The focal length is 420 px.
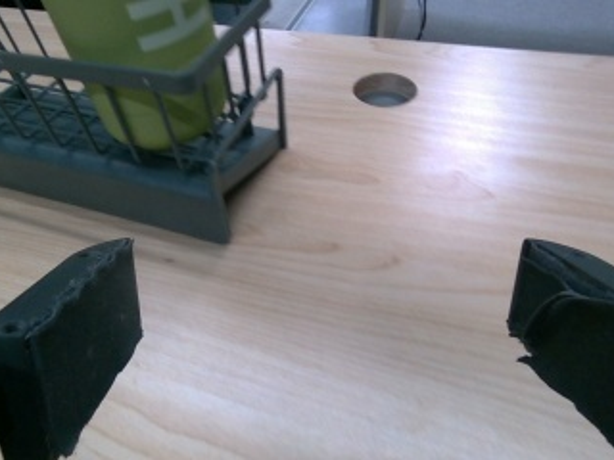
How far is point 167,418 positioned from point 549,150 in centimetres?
27.6

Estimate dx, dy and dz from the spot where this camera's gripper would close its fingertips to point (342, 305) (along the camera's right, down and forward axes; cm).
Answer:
(1.4, 3.2, 9.8)

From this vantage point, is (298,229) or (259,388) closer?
(259,388)

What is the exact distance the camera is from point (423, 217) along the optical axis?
246 millimetres

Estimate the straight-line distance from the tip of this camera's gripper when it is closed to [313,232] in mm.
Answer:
130

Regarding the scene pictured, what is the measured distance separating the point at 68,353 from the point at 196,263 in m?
0.169

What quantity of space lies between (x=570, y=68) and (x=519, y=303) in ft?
1.105

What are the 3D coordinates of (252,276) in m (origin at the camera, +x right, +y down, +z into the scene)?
(-0.030, 0.025, 0.224)

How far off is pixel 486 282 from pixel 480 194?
0.064 m

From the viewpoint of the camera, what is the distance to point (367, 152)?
286 millimetres

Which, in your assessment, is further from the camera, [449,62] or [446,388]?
[449,62]

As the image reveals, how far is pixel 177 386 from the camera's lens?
18.7cm

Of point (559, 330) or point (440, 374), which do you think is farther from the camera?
point (440, 374)

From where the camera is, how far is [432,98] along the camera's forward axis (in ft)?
1.063

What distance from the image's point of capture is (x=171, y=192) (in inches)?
8.67

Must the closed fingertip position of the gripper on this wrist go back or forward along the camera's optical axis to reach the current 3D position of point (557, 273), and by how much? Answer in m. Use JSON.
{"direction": "back", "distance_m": 0.036}

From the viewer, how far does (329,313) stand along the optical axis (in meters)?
0.208

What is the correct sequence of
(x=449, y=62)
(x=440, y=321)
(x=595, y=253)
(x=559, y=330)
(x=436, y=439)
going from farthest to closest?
(x=449, y=62), (x=595, y=253), (x=440, y=321), (x=436, y=439), (x=559, y=330)

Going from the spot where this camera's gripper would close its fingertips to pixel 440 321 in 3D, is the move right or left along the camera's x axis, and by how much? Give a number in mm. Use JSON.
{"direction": "right", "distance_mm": 60}

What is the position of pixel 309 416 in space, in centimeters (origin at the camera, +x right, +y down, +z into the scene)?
(0.1, 7.9, 17.7)

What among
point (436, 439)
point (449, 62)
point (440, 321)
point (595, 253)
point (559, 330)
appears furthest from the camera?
point (449, 62)

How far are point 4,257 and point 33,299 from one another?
224 mm

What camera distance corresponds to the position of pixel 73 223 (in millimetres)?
257

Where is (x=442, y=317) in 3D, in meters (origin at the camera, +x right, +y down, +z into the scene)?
(0.065, 0.042, 0.204)

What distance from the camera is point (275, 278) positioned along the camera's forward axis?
223 millimetres

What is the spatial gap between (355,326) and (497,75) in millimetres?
254

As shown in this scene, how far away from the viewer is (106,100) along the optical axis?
20.1cm
